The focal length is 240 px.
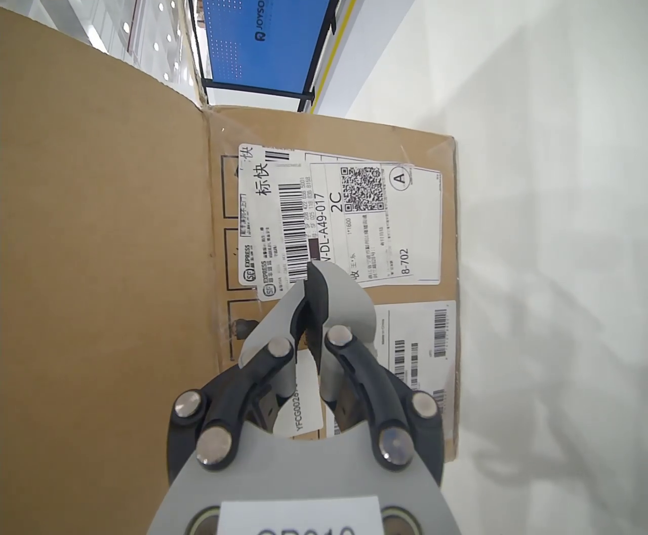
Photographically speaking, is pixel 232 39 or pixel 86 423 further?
pixel 232 39

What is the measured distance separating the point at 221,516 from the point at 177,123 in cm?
14.9

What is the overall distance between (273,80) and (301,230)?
9.437ft

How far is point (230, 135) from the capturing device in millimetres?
136

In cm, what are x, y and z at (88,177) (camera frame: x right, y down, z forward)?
(-8.7, -3.6, 8.8)

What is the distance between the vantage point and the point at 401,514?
49mm

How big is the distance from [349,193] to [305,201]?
28 mm

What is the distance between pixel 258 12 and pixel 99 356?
2567 mm

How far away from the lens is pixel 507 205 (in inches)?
5.16

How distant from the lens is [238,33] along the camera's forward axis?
1820mm

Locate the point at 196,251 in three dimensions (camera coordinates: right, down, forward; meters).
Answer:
(-0.063, -0.010, 0.126)

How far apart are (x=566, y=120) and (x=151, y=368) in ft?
0.701

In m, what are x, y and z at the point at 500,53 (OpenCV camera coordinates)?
(0.100, -0.121, 0.121)

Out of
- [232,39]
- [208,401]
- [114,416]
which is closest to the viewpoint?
[208,401]

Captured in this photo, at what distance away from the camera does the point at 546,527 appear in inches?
4.53

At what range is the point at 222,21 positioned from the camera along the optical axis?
171.5cm

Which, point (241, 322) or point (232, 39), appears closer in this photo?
point (241, 322)

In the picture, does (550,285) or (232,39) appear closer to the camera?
(550,285)

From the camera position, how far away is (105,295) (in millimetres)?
93

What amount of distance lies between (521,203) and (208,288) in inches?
6.72

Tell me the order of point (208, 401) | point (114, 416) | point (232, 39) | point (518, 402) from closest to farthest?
point (208, 401) < point (114, 416) < point (518, 402) < point (232, 39)

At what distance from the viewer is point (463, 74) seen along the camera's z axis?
146 mm

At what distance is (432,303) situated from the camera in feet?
0.537
